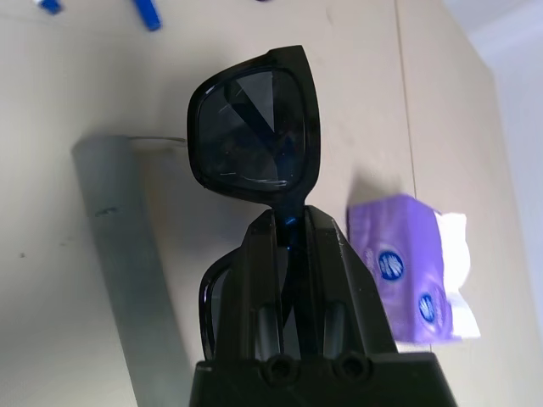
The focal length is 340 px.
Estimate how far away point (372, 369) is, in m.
0.06
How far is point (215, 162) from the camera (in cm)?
12.8
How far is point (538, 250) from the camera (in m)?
0.82
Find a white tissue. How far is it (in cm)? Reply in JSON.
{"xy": [451, 224], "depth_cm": 30.9}
